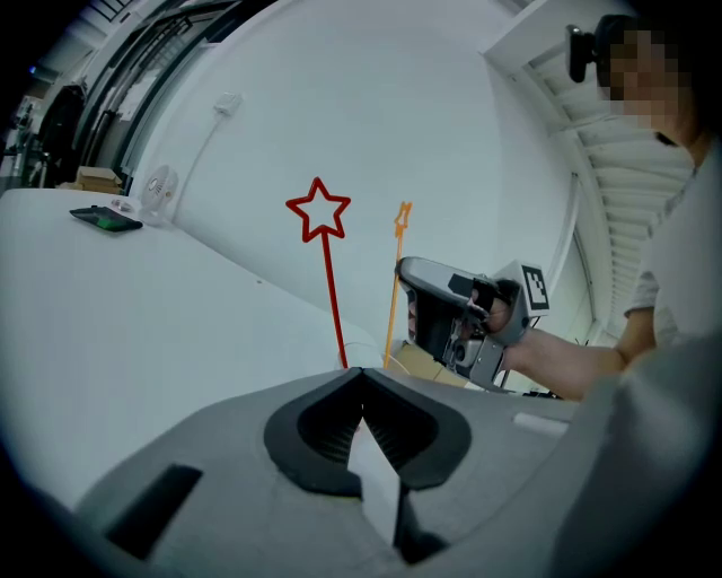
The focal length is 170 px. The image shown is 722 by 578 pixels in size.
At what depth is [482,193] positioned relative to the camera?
59.6 centimetres

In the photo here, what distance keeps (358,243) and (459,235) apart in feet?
1.387

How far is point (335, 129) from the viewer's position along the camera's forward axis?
46.2cm

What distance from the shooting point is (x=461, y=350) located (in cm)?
15.8

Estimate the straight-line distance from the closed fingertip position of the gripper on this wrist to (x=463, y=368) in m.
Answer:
0.113

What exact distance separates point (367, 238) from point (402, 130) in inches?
17.21

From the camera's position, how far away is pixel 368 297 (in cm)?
64.0

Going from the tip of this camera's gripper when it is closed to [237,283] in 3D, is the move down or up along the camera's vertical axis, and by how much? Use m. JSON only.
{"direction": "up", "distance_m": 0.056}

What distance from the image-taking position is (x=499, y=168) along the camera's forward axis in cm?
57.4

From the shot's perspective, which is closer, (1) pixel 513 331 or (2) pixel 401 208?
(1) pixel 513 331

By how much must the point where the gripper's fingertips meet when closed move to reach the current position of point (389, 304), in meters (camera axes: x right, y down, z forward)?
(0.102, 0.022, 0.548)

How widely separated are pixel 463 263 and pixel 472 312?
2.029ft

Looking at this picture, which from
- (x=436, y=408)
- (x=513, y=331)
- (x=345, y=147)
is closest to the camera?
(x=436, y=408)

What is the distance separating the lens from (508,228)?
2.178 ft

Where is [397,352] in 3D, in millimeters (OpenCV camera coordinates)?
(158, 298, 710)

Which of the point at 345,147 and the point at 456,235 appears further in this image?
the point at 456,235

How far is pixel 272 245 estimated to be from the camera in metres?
0.542

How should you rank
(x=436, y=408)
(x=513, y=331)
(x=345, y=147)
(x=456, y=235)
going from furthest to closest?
(x=456, y=235)
(x=345, y=147)
(x=513, y=331)
(x=436, y=408)

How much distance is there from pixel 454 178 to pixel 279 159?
2.143 feet

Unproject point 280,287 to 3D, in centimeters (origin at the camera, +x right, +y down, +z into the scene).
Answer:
(-29.4, 0.8, 58.0)

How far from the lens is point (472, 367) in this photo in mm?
141

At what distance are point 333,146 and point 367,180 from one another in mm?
168

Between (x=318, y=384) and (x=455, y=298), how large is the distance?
0.141 m

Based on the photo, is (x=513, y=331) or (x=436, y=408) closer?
(x=436, y=408)

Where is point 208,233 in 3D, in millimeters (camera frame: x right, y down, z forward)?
(-569, -193, 490)

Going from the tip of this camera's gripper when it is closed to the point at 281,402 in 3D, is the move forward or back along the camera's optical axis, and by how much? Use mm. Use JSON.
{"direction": "back", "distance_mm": 48}

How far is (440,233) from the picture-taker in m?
0.615
